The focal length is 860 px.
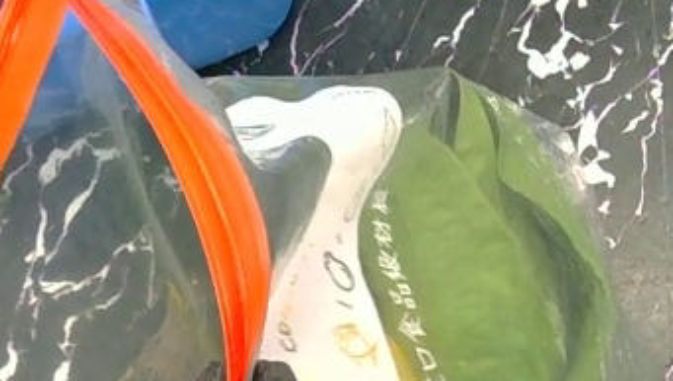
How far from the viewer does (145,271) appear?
0.18m

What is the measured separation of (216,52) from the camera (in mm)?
396

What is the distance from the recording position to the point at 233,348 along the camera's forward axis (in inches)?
4.92

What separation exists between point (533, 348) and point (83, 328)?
14.2 cm

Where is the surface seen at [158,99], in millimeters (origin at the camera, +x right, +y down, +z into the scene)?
(-30, -15, 146)

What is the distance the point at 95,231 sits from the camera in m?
0.18

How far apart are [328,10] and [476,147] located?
0.548 feet

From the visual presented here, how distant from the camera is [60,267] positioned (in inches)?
7.30

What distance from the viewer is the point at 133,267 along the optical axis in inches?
7.02

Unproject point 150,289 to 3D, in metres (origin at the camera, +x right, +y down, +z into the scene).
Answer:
(-0.039, 0.021, 0.176)

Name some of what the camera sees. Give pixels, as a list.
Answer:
- clear zip-top bag [99,271]

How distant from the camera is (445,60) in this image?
39.1 cm

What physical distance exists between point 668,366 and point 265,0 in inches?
8.90

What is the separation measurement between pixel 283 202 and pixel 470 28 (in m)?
0.25

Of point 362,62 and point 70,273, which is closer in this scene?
point 70,273

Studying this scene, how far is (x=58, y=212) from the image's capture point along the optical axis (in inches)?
7.32

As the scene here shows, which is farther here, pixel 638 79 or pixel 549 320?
pixel 638 79
